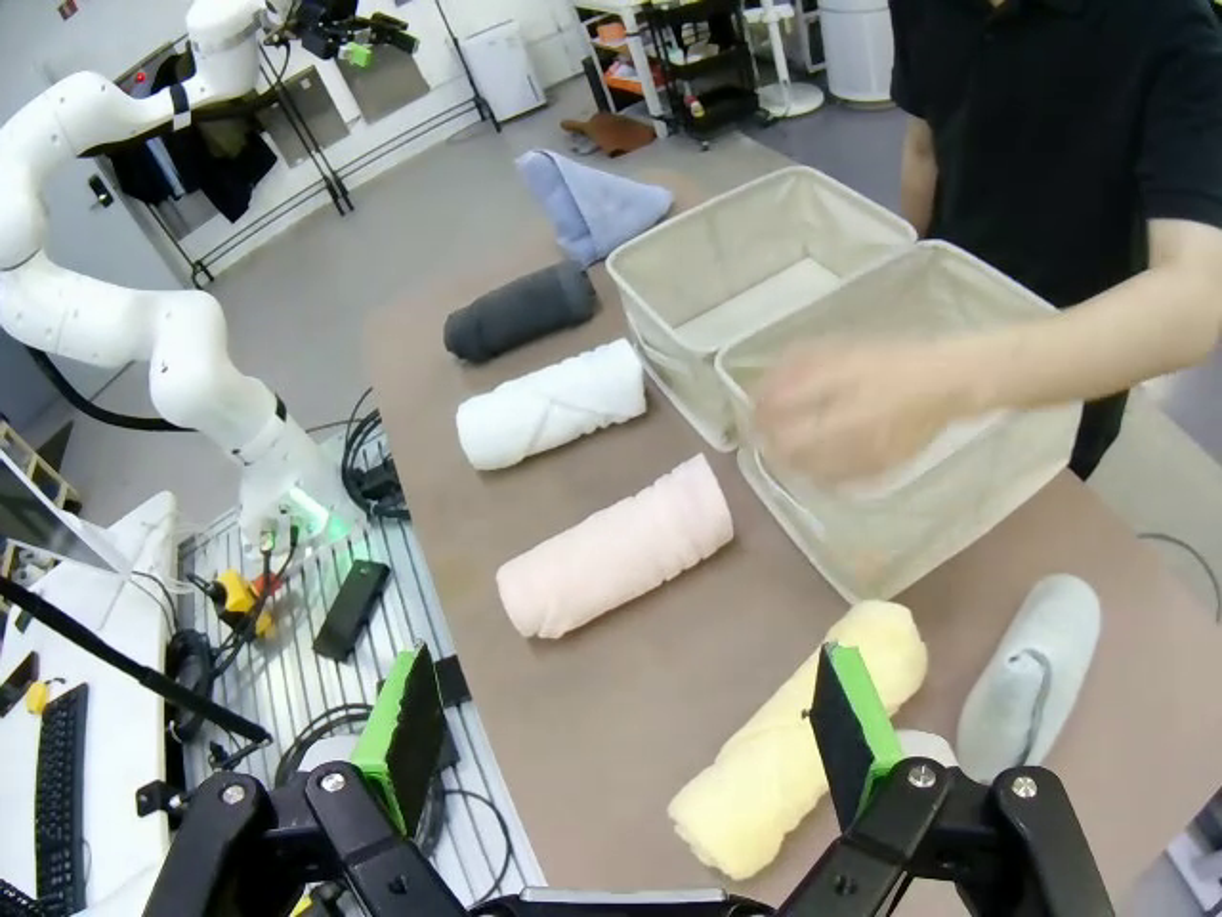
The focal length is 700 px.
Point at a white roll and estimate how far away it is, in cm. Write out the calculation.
Position in the image: (537, 411)
Endpoints: (460, 442), (642, 372)
Size in the image = sqrt((642 - 460)**2 + (442 - 372)**2) = 195 px
Physical size ~ 20.9 cm
Distance from the camera = focal length * physical size / size in the image = 700 * 20.9 / 195 = 75.0 cm
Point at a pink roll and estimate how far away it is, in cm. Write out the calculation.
Position in the image: (638, 543)
Endpoints: (510, 614), (722, 496)
Size in the image = sqrt((722 - 510)**2 + (614 - 496)**2) = 243 px
Physical size ~ 20.8 cm
Distance from the camera = focal length * physical size / size in the image = 700 * 20.8 / 243 = 59.9 cm
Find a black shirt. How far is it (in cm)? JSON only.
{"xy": [1072, 113], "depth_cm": 46.2}
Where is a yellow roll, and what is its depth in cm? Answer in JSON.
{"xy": [736, 812], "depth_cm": 41.9}
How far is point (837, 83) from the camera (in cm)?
282.5
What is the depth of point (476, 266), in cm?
108.8
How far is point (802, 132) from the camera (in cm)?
281.4
